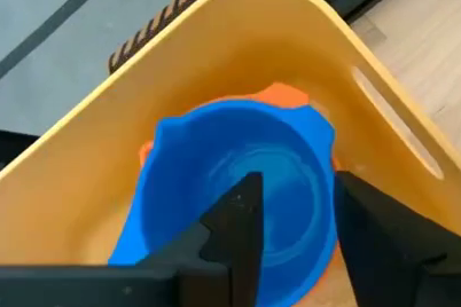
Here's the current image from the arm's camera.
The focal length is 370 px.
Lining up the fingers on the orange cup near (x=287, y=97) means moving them 0.3 cm left and 2.0 cm up.
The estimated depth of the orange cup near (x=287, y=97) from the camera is 13.4 cm.
